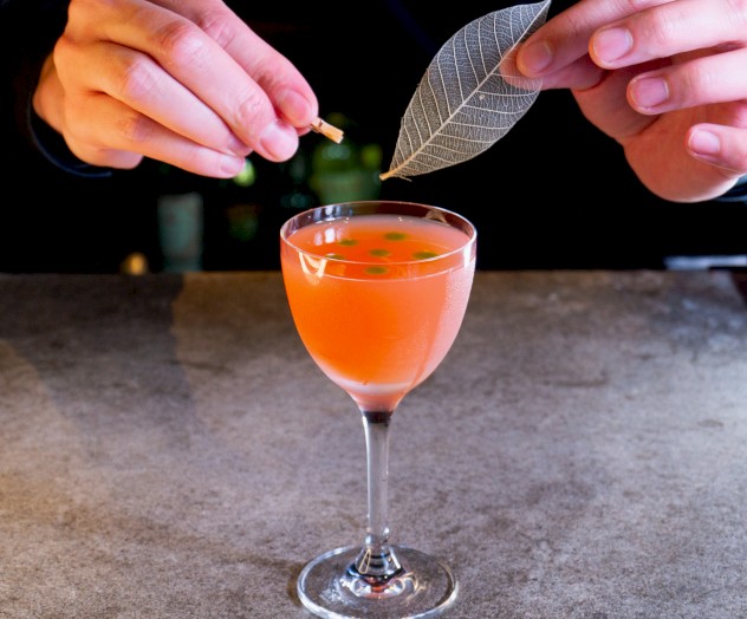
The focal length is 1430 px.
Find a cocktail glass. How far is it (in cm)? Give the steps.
Location: (376, 356)
Edge pixels: (376, 614), (380, 200)
Size in pixels = √((380 − 376)² + (614 − 200)²) = 414 px
True size ≈ 15.6 cm
Depth = focal length × true size ÷ size in pixels = 1430 × 15.6 ÷ 414 = 53.9 cm
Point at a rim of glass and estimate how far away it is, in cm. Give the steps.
Location: (377, 209)
Edge pixels: (285, 223), (476, 228)
Size in pixels = √((476 − 285)² + (228 − 223)²) = 191 px
True size ≈ 7.6 cm
Depth = focal length × true size ÷ size in pixels = 1430 × 7.6 ÷ 191 = 56.9 cm
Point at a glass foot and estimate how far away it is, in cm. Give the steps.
Location: (376, 599)
Edge pixels: (297, 586), (456, 587)
Size in pixels = √((456 − 297)² + (587 − 586)²) = 159 px
True size ≈ 6.1 cm
Depth = focal length × true size ÷ size in pixels = 1430 × 6.1 ÷ 159 = 54.9 cm
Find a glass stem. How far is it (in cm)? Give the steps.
Location: (378, 489)
Edge pixels: (376, 586), (378, 411)
Size in pixels = √((378 − 376)² + (586 − 411)²) = 175 px
True size ≈ 6.7 cm
Depth = focal length × true size ÷ size in pixels = 1430 × 6.7 ÷ 175 = 54.7 cm
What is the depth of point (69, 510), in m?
0.586
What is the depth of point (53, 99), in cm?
78.0
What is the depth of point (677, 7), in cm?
59.0
